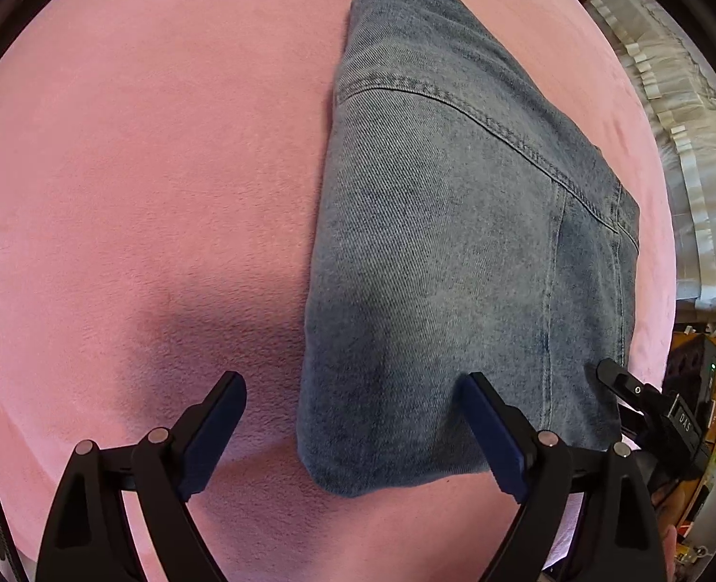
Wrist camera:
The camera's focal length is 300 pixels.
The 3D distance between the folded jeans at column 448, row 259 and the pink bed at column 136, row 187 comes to 5.5 inches.
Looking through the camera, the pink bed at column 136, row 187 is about 3.9 inches away.
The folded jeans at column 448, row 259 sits 4.3 inches from the camera.
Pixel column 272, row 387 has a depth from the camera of 4.4 inches.
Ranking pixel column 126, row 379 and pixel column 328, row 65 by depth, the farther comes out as pixel column 328, row 65.
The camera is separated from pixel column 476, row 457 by 4.4 inches.
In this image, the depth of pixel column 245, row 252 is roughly 4.4 inches.
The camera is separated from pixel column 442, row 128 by 4.5 inches.
